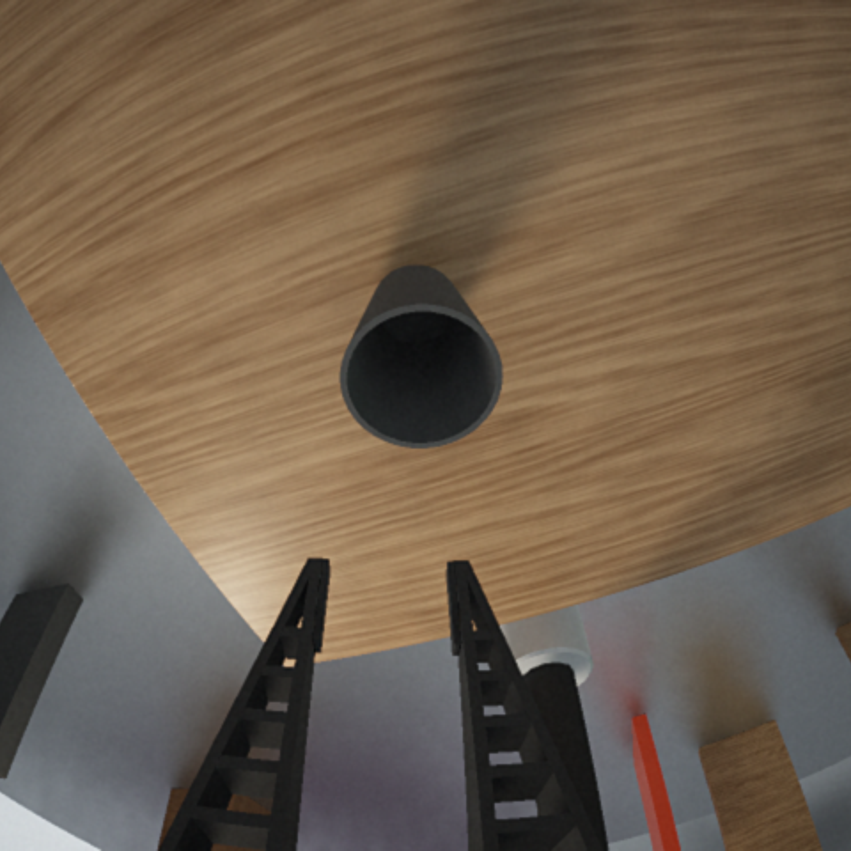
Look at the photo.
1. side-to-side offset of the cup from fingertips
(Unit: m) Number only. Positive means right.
+0.016
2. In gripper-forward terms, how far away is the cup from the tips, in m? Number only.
0.175
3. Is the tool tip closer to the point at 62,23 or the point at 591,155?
point at 591,155
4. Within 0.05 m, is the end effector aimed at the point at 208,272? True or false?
False
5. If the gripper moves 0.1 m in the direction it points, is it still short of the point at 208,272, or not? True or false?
True
